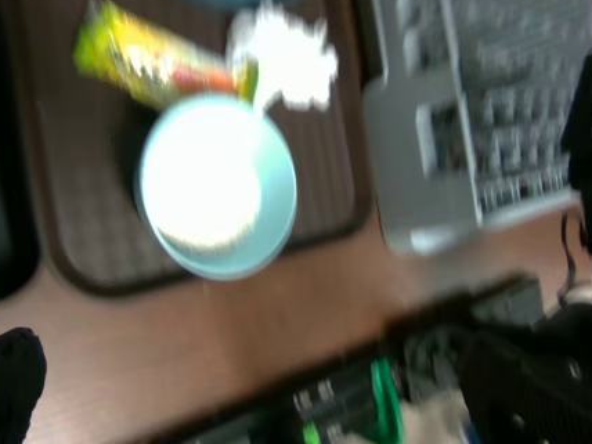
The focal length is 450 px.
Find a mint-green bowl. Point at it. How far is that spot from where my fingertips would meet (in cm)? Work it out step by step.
Where the fingertips would meet: at (246, 355), depth: about 9.5 cm
Mint-green bowl: at (217, 116), depth: about 32.8 cm
Forward = object depth - fingertip depth = 32.8 - 9.5 = 23.3 cm
Right of the fingertips: about -2.3 cm
Down from the fingertips: about -9.1 cm
Straight-line distance = sqrt(forward^2 + right^2 + down^2) = sqrt(23.3^2 + (-2.3)^2 + (-9.1)^2) = 25.1 cm
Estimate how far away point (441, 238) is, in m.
0.447
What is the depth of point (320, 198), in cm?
41.1
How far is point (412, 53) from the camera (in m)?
0.412
